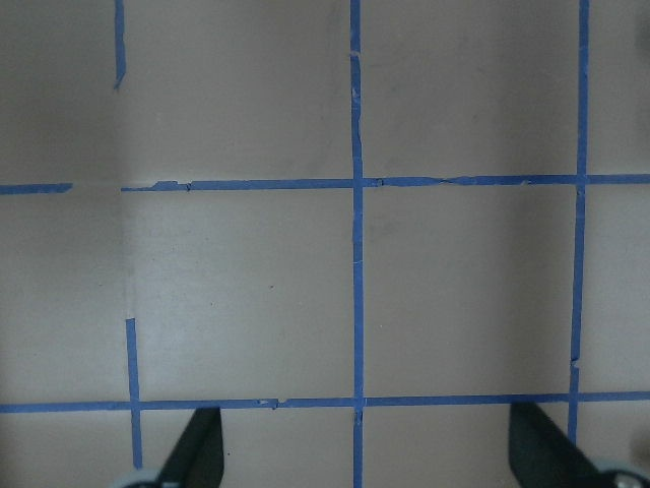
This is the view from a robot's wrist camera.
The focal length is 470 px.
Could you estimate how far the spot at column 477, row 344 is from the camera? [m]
0.517 m

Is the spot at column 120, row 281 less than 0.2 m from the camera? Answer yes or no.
No

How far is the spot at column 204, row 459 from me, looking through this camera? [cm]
12.6 cm

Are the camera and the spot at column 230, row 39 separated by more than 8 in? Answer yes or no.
Yes

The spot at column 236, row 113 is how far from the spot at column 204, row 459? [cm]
42.1 cm

